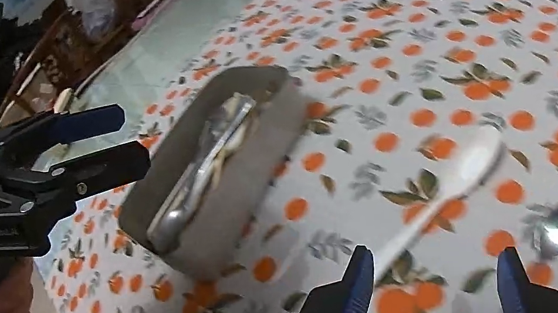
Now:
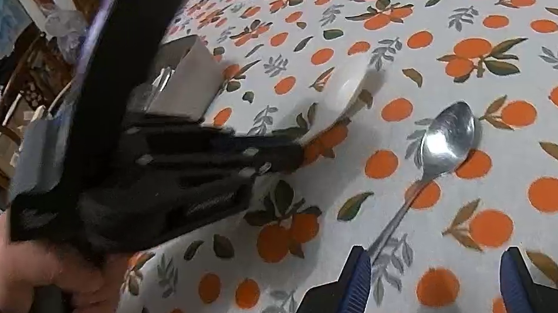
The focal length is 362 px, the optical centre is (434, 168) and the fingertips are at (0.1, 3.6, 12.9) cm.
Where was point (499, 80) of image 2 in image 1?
out of view
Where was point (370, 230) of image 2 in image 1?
[494, 304]
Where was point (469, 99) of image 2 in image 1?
out of view
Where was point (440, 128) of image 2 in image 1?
out of view
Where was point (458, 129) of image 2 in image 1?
out of view
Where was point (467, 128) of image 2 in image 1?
out of view
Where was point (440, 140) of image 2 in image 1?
out of view
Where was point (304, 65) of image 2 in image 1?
[404, 124]
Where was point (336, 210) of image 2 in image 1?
[460, 282]
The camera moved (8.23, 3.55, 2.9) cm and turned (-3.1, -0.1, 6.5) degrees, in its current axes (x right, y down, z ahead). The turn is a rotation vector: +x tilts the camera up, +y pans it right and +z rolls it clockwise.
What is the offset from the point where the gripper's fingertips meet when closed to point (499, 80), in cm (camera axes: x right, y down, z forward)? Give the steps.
Match in image 1: out of view, so can't triangulate
Depth by eye ≈ 23.4 cm
Right of the camera ≈ 4.3 cm
Down from the camera ≈ -5.9 cm
Offset = (right, down, depth) - fingertips = (4.3, -5.9, 23.4) - (0.1, 3.6, 12.9) = (4.2, -9.5, 10.5) cm
Between the fingers? no
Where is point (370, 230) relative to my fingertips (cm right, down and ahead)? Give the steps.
Match in image 1: (494, 304)
Lens distortion: small
Without the rotation = (494, 304) rotated by (3.1, 0.1, -6.5) degrees = (507, 275)
Shift in x = 507 - 370 = 137 px
Pixels from centre = 507 - 434 = 73 px
Depth = (focal length · move right - pixels from centre · move ahead) / shift = (362 · 8.23 - 73 · 2.9) / 137 = (2979.26 - 211.7) / 137 = 2767.56 / 137 = 20.2 cm
Right of the camera = (x - centre x) · depth / focal length = (370 - 434) · 20.2 / 362 = -3.6 cm
Down from the camera = (y - centre y) · depth / focal length = (230 - 168) · 20.2 / 362 = 3.5 cm
Offset = (right, down, depth) - fingertips = (-3.6, 3.5, 20.2) - (0.1, 3.6, 12.9) = (-3.7, -0.1, 7.3) cm
Between the fingers? no
